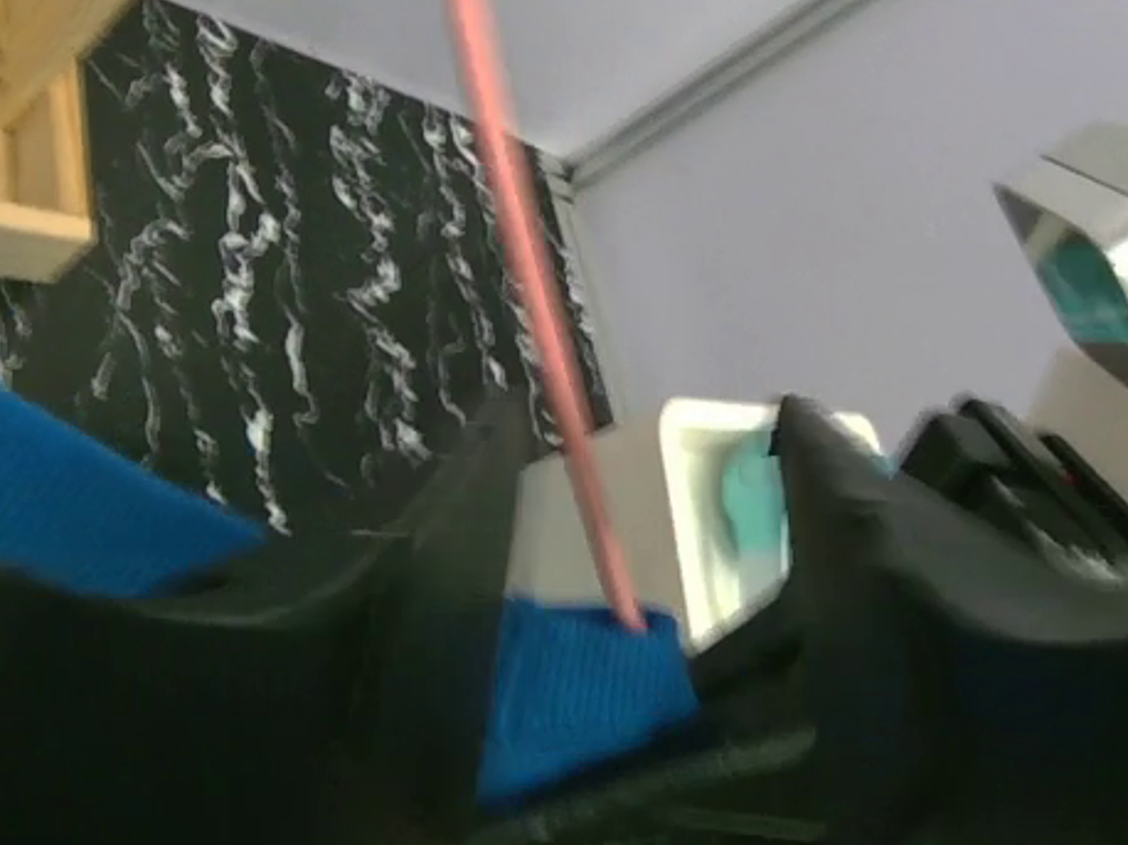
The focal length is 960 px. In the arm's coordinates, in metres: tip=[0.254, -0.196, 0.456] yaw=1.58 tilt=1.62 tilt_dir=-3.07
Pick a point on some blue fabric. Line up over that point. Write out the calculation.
Blue fabric: pixel (589, 691)
Going straight down, the gripper lands: left of the image
Error right in the image ~ 0.028 m
Error up in the image ~ -0.024 m
Image right, in the arm's axes = (cos(yaw), sin(yaw)) = (cos(1.58), sin(1.58)) = (-0.009, 1.000)
Image up, in the arm's axes = (-sin(yaw), cos(yaw)) = (-1.000, -0.009)
Move = error right * image right + error up * image up = 0.028 * (-0.009, 1.000) + (-0.024) * (-1.000, -0.009) = (0.024, 0.028) m
Goal = tip + move = (0.254, -0.196) + (0.024, 0.028) = (0.278, -0.168) m
Length of the move = sqrt(0.024**2 + 0.028**2) = 0.037 m
Lined up before the move (within 0.02 m)? 0.037 >= 0.02, so no
